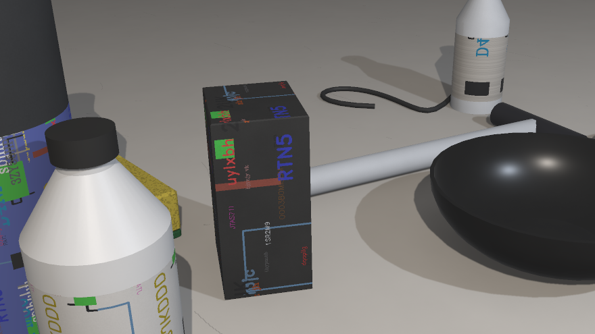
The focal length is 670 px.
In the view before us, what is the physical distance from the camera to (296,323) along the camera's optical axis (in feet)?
1.39

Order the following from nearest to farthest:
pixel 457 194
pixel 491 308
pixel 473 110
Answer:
1. pixel 491 308
2. pixel 457 194
3. pixel 473 110

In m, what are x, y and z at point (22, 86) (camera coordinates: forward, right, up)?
(0.307, -0.126, 0.037)

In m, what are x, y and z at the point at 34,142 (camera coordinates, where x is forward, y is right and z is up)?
(0.319, -0.125, 0.012)

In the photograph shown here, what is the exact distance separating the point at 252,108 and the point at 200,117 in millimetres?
374

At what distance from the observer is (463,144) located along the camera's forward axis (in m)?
0.55

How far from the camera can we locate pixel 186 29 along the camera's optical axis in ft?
4.00

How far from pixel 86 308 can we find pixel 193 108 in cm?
53.6

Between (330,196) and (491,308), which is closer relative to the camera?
(491,308)

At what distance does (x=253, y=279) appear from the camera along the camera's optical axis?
0.45 metres

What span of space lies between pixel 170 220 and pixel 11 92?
92 millimetres

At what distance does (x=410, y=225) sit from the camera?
1.758ft

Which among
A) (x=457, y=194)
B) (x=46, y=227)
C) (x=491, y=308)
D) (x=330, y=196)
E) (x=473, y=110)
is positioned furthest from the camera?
(x=473, y=110)

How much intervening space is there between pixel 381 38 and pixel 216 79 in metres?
0.33

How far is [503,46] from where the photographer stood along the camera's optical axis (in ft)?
2.44

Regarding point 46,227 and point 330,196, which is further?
point 330,196

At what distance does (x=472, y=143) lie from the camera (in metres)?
0.55

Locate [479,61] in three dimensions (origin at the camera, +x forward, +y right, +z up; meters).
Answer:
(0.743, 0.202, 0.117)

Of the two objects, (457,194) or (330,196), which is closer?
(457,194)

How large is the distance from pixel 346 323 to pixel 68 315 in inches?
7.36

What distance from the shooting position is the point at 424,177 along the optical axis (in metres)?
0.62

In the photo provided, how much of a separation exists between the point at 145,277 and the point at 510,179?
1.178 feet

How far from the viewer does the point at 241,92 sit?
45.2 centimetres
